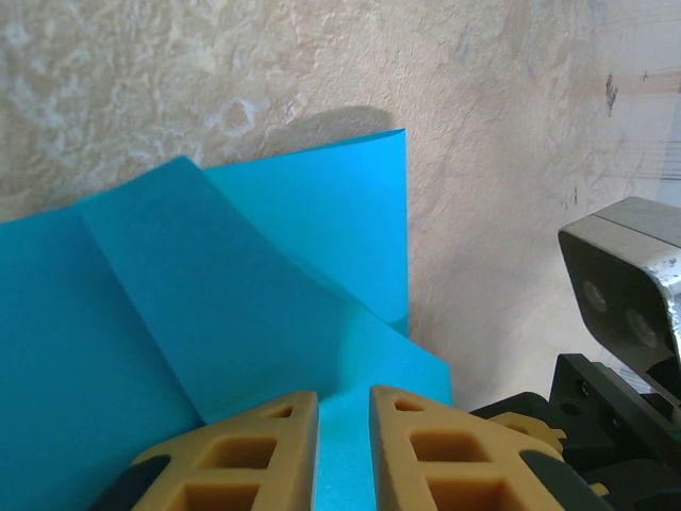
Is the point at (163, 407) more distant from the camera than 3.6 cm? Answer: Yep
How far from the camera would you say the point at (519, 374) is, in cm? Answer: It's 21.9 cm away.
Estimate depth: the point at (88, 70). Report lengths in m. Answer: I'd estimate 0.053 m.
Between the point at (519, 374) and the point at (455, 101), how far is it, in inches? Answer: Somewhere around 6.3 in.
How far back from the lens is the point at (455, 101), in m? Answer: Its depth is about 0.121 m.
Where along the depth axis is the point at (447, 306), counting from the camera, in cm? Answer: It's 14.1 cm away.
